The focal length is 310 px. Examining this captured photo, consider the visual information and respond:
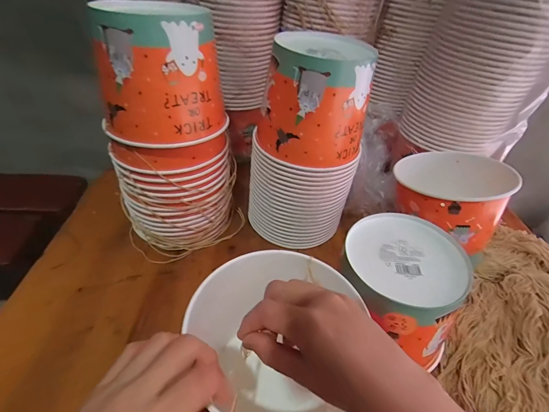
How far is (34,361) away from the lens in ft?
1.11

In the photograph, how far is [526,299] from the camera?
0.41 metres

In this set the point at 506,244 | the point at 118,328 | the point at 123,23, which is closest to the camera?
the point at 123,23

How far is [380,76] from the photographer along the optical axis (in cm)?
60.0

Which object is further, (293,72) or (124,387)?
(293,72)

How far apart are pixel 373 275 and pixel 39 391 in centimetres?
37.0

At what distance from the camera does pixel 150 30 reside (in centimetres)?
30.8

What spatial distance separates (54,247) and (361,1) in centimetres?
61.0

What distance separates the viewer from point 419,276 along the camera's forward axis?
32.1 centimetres

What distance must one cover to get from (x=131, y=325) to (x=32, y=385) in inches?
4.29

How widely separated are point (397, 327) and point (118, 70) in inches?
15.61

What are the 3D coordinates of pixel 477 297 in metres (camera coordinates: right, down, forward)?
(0.272, 0.123, 0.411)

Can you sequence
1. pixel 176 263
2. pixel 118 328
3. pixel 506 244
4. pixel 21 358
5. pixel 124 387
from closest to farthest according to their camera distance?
pixel 124 387
pixel 21 358
pixel 118 328
pixel 176 263
pixel 506 244

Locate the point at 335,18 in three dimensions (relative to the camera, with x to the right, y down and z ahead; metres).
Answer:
(0.098, -0.302, 0.492)

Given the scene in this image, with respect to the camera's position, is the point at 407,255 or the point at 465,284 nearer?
the point at 465,284

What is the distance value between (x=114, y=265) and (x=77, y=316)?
86mm

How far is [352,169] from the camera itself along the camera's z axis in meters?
0.45

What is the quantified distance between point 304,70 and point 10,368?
0.45m

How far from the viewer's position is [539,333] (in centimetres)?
38.2

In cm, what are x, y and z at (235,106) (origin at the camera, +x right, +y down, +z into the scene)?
(-7.4, -18.9, 57.9)

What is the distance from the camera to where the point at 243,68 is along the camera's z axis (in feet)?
1.76

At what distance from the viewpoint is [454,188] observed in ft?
1.76

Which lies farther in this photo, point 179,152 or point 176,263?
point 176,263
